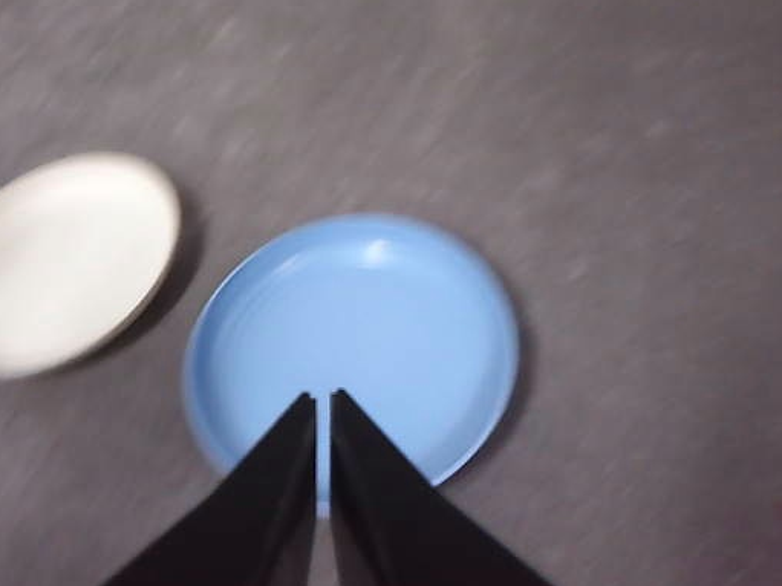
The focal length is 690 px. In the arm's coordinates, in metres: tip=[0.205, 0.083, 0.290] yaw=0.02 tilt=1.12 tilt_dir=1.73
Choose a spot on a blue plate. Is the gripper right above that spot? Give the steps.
Blue plate: at (354, 335)
Spot straight below the gripper: below the image
Error right in the image: about -0.047 m
Error up in the image: about 0.191 m
Image right, in the arm's axes = (cos(yaw), sin(yaw)) = (cos(0.02), sin(0.02)) = (1.000, 0.020)
Image up, in the arm's axes = (-sin(yaw), cos(yaw)) = (-0.020, 1.000)
Move = error right * image right + error up * image up = -0.047 * (1.000, 0.020) + 0.191 * (-0.020, 1.000) = (-0.051, 0.190) m
Goal = tip + move = (0.205, 0.083) + (-0.051, 0.190) = (0.154, 0.273) m
Length of the move = sqrt((-0.051)^2 + 0.190^2) = 0.197 m
Lined up (within 0.02 m)? 0.197 >= 0.02, so no
